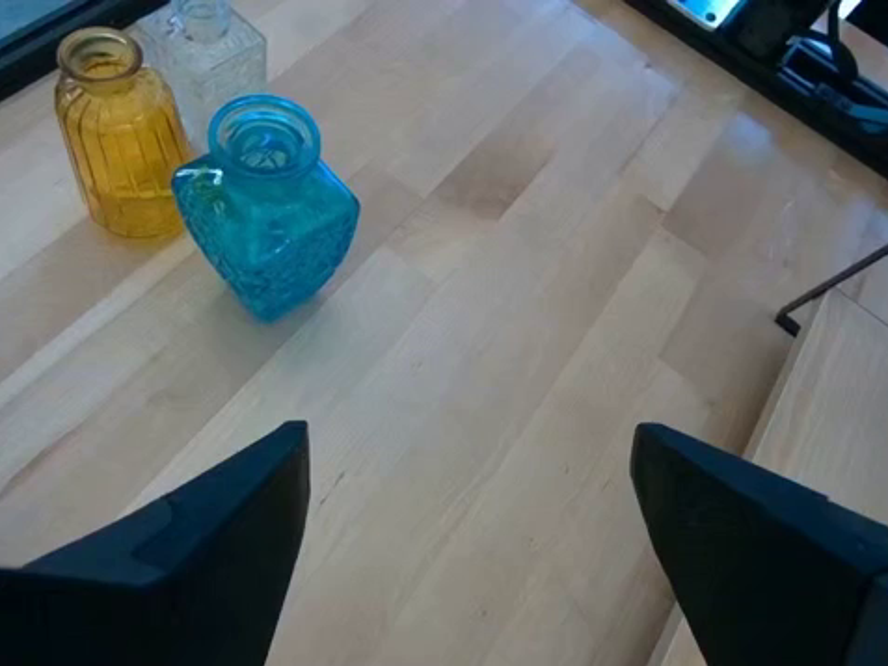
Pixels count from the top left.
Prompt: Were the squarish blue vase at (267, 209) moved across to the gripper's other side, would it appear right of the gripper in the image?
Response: yes

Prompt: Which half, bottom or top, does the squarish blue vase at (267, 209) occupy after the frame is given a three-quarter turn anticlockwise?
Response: top

